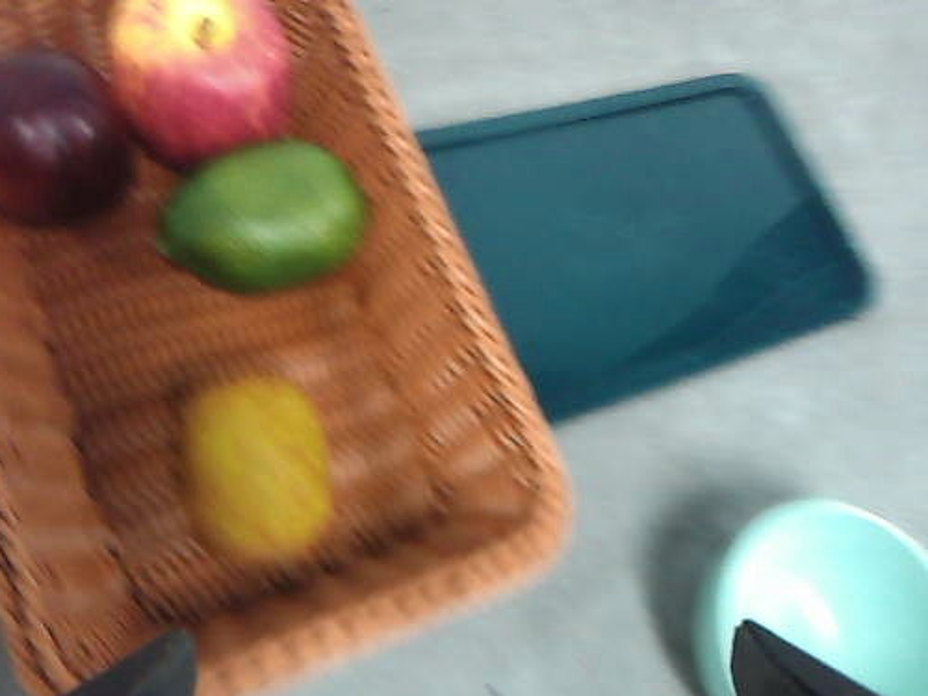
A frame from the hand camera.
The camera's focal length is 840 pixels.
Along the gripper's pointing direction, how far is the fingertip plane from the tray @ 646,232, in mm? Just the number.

356

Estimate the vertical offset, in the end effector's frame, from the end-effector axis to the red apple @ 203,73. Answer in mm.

up 91

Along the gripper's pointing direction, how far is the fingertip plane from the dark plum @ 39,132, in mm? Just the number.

221

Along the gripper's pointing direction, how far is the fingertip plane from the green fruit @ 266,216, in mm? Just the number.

233

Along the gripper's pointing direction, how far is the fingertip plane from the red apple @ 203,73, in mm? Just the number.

244

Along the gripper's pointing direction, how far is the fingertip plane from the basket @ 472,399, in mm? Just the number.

219

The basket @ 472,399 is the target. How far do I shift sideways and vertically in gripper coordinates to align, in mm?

right 1; down 30

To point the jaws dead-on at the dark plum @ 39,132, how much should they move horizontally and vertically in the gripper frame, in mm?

left 155; up 70

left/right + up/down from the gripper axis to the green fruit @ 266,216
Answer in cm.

left 7.9; up 4.0

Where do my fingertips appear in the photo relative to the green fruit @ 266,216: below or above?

below

